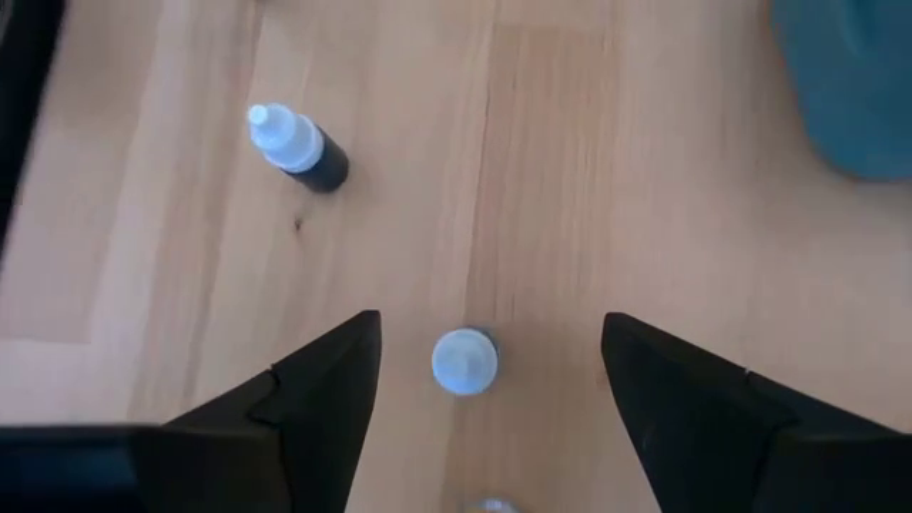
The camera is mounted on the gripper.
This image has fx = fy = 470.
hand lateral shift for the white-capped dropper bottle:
0.8 cm to the left
